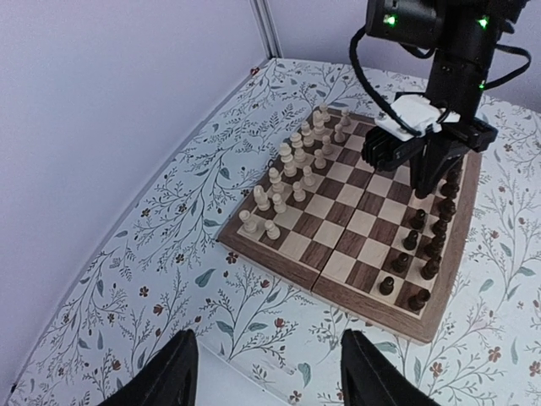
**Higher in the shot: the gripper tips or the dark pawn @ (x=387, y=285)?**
The dark pawn @ (x=387, y=285).

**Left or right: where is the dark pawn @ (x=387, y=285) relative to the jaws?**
Right.

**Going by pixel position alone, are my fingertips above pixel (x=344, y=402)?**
Yes.

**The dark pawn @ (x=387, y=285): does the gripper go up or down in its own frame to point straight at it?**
Down.

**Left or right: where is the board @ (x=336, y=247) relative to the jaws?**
Right.

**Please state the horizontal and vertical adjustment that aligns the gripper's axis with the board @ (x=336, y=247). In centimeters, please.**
Right by 7.8 cm; down by 10.1 cm.

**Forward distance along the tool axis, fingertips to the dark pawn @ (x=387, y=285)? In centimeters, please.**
13.7 cm.

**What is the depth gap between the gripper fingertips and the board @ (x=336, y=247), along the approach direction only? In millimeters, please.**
205 mm.

